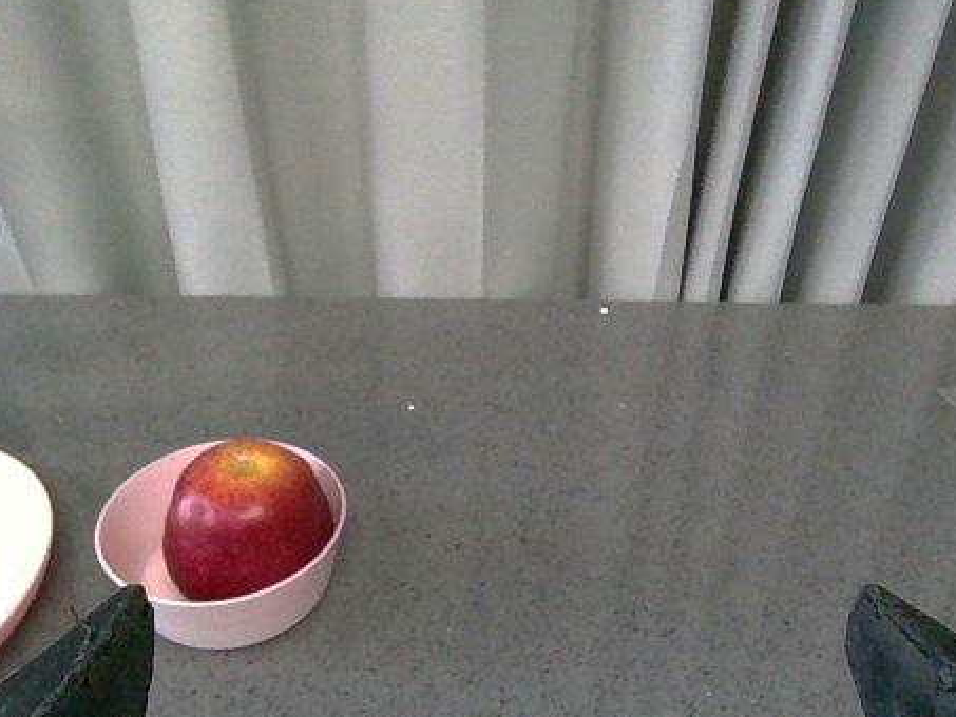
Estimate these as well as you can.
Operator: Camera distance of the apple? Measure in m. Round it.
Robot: 0.38 metres
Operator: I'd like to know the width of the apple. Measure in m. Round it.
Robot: 0.08 metres
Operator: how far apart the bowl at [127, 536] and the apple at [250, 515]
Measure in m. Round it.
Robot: 0.08 metres
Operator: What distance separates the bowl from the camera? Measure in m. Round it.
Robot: 0.42 metres
